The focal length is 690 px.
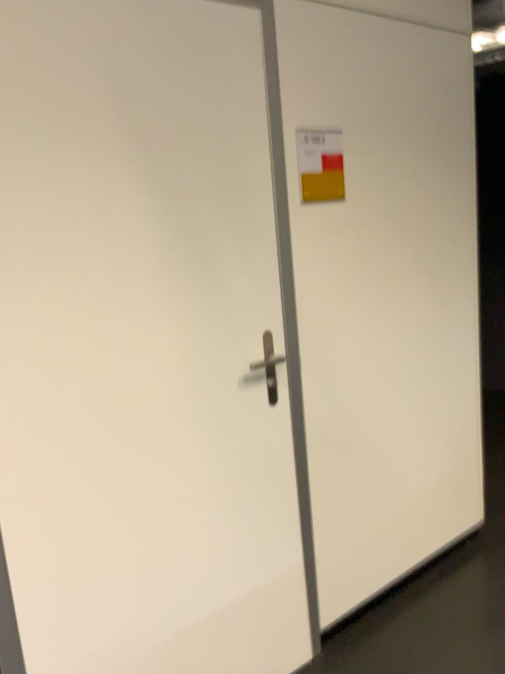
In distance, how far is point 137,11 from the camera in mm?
1704

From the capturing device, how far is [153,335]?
180 cm

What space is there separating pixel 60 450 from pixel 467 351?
1844 millimetres

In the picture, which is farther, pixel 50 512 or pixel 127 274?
pixel 127 274

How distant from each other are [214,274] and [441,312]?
1.17 m

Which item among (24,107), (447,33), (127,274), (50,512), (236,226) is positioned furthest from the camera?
(447,33)

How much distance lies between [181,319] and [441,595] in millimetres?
1545

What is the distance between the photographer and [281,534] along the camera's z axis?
2175mm

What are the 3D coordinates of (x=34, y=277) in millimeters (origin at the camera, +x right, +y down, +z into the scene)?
(-491, -133, 1571)

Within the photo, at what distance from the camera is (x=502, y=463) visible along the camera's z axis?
378cm

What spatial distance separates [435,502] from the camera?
2.80 metres

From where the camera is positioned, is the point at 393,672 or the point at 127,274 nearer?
the point at 127,274

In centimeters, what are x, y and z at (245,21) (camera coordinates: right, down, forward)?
(-2, -87, 194)

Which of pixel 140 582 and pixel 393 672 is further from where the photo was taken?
pixel 393 672

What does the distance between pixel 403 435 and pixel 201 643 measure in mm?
1078

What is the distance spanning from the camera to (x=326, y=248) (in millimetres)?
2232

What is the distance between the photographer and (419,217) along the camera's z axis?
258cm

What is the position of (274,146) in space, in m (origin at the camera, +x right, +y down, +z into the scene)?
(0.07, -0.56, 2.04)

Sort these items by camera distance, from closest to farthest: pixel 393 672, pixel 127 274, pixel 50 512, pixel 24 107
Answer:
pixel 24 107, pixel 50 512, pixel 127 274, pixel 393 672

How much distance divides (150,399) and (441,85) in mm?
1685

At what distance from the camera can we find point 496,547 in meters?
2.90

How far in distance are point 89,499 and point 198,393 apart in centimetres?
41

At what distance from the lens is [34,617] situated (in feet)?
5.32
